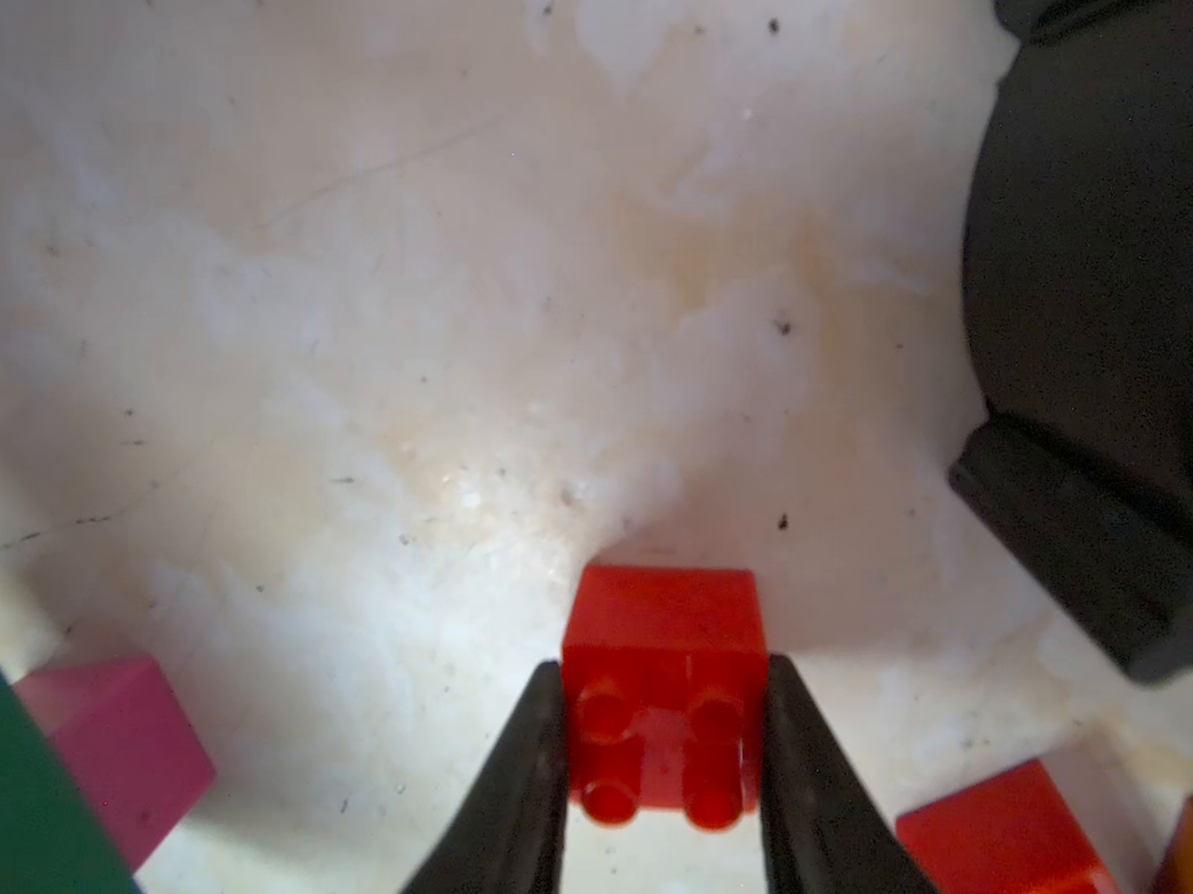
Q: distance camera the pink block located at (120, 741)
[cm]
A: 10.7
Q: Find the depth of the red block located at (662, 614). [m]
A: 0.087
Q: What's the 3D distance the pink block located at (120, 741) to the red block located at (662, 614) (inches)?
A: 4.4
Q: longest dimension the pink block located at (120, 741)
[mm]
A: 36
